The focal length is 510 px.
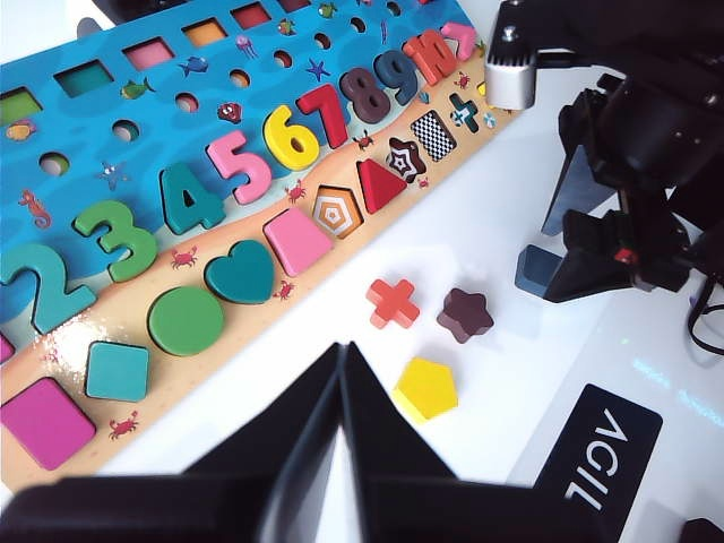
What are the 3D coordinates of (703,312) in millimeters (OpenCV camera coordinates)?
(294, 36, 459)

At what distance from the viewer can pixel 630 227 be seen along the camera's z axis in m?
0.247

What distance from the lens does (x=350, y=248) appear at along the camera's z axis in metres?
0.344

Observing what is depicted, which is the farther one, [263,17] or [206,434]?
[263,17]

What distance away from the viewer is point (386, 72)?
1.304 ft

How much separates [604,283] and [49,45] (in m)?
0.365

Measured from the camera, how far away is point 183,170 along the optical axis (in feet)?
1.015

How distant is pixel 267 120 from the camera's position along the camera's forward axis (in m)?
0.344

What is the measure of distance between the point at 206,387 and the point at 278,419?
21.8 centimetres

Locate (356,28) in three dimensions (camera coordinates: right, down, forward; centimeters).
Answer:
(-1.2, -19.1, 40.3)

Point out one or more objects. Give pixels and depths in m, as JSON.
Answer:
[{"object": "black label", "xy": [596, 459], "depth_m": 0.349}]

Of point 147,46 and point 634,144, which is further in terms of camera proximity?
point 147,46

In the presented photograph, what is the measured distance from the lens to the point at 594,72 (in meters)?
0.535

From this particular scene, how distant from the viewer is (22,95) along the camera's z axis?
0.285 meters

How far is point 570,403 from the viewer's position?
1.197 ft

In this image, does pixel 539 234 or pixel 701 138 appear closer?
pixel 701 138

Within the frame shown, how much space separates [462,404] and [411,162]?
182mm

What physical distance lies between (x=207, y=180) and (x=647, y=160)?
244mm
